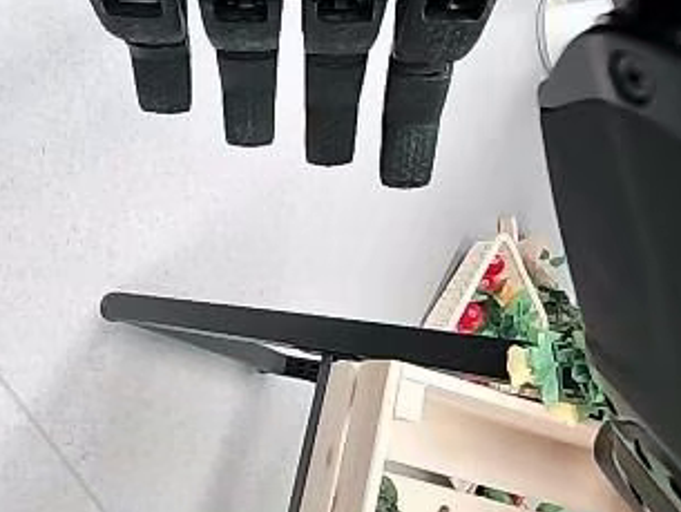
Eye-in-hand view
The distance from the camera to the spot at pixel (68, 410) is 0.70m.
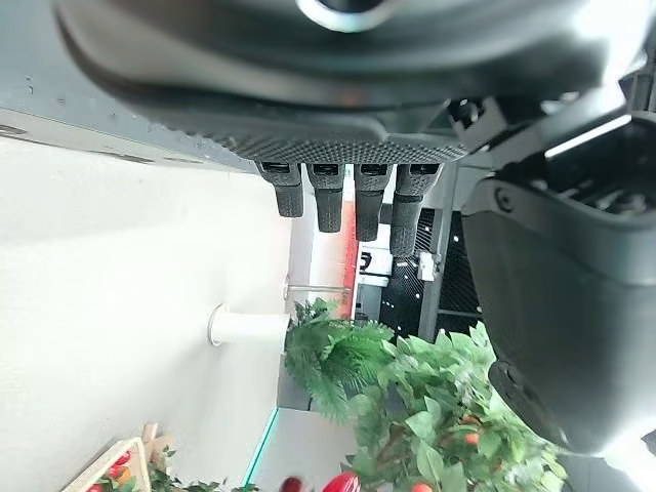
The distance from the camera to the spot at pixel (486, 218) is 0.07m.
